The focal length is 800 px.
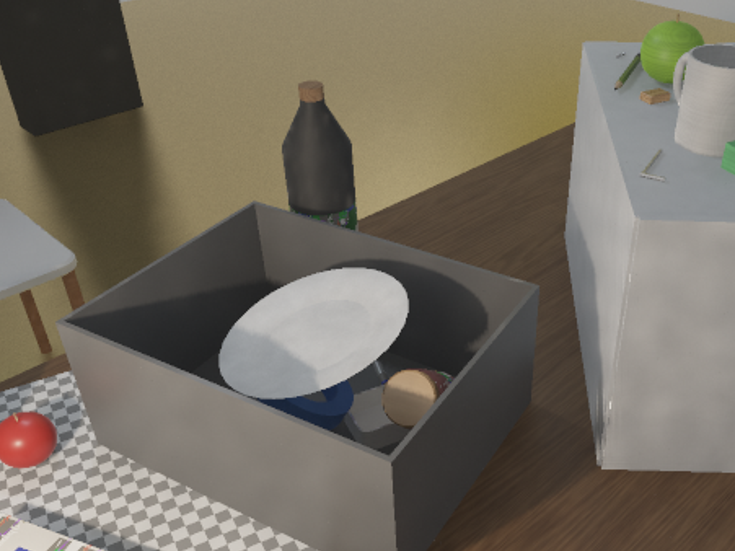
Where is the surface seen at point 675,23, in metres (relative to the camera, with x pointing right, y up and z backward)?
(0.368, 0.303, -0.929)

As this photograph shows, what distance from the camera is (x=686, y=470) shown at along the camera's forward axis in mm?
839

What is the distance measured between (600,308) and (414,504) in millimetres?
314

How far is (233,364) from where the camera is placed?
2.825 ft

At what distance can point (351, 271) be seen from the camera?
3.065 ft

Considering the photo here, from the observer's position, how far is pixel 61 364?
1.076 m

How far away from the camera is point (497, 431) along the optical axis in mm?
873

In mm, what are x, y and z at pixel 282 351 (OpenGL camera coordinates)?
(-89, -81, -867)

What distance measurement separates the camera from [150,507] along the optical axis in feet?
2.822

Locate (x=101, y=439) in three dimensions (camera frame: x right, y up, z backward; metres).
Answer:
(-0.293, -0.183, -0.935)

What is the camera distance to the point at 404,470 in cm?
68.4

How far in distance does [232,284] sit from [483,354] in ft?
1.343

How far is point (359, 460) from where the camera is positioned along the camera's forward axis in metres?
0.680

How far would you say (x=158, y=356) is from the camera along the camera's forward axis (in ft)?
3.223
